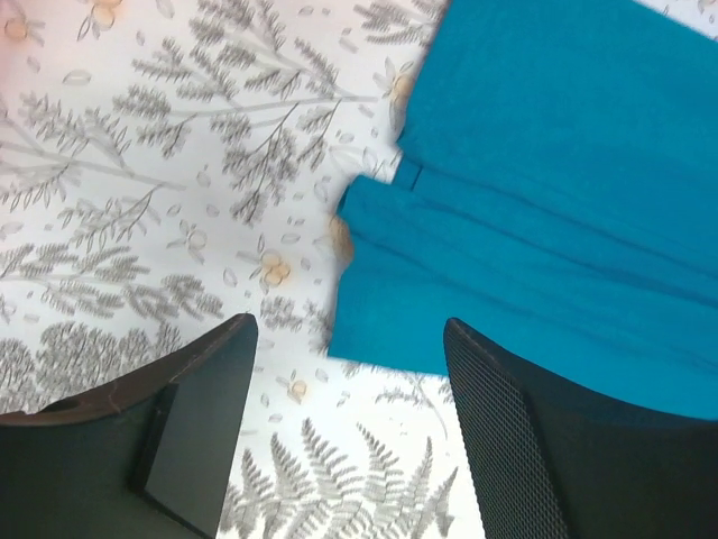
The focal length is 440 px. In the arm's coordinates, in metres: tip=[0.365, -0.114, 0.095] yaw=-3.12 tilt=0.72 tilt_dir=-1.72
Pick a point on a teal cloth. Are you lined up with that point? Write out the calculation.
Teal cloth: at (544, 216)
Going straight down, the gripper lands at: (324, 282)
Error right in the image ≈ 0.116 m
Error up in the image ≈ 0.035 m
Image right, in the arm's axes = (cos(yaw), sin(yaw)) = (cos(-3.12), sin(-3.12)) = (-1.000, -0.022)
Image up, in the arm's axes = (-sin(yaw), cos(yaw)) = (0.022, -1.000)
Move = error right × image right + error up × image up = 0.116 × (-1.000, -0.022) + 0.035 × (0.022, -1.000) = (-0.115, -0.038) m
New position = tip + move = (0.365, -0.114) + (-0.115, -0.038) = (0.250, -0.152) m
Distance to move = √((-0.115)² + (-0.038)²) = 0.121 m
Lined up (within 0.02 m)? 0.121 ≥ 0.02, so no
